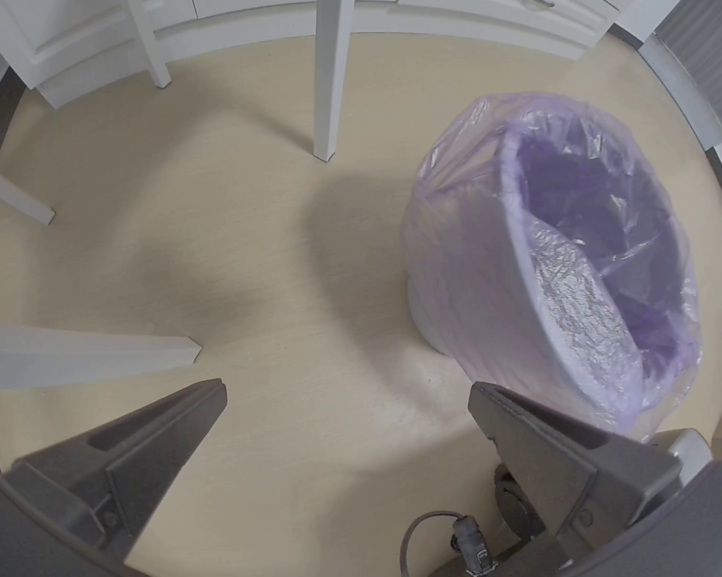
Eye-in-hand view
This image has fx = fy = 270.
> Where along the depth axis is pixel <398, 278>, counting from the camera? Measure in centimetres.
36.3 cm
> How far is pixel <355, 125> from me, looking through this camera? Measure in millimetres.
397 mm
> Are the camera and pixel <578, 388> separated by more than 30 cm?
no
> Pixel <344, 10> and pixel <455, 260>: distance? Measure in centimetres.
22.6 cm
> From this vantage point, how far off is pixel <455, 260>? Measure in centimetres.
16.8 cm
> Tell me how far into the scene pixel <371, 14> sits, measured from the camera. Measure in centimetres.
40.1 cm
